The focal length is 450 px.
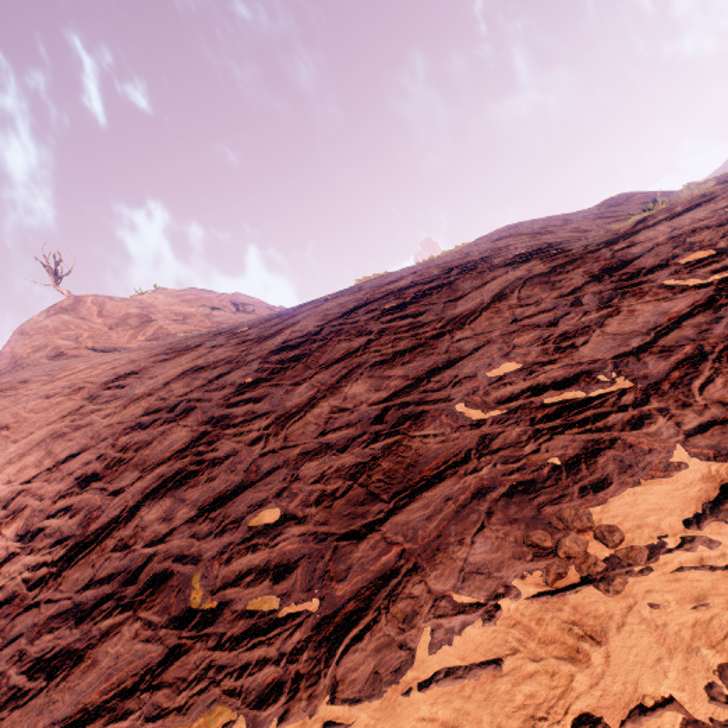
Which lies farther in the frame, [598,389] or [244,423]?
[244,423]

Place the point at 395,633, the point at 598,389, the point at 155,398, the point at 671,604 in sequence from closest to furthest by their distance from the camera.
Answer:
the point at 671,604 → the point at 395,633 → the point at 598,389 → the point at 155,398

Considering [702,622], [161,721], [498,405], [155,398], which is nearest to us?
[702,622]

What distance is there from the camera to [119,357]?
1340 centimetres

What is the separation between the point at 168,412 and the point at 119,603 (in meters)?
4.45

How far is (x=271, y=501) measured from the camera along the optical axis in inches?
186

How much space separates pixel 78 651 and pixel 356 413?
11.5 feet

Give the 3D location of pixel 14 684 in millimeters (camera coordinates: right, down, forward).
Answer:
(-3072, 2837, 4041)

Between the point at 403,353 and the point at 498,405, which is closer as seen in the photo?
the point at 498,405

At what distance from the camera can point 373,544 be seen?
133 inches

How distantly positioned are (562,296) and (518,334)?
3.47 feet

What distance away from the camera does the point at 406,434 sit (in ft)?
15.4

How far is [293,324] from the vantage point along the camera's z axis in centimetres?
1029

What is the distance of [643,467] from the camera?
8.86 ft

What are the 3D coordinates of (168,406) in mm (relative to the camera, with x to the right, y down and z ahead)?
(-3679, 827, 8677)

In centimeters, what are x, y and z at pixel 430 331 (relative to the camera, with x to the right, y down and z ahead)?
(105, -50, 694)

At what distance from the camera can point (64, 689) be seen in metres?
3.66

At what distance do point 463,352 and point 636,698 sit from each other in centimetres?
462

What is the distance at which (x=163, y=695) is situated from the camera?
3092mm

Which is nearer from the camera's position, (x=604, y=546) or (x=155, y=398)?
(x=604, y=546)

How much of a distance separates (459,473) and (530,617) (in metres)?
1.64

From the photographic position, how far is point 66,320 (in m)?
25.4

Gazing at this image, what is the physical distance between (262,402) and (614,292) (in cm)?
528
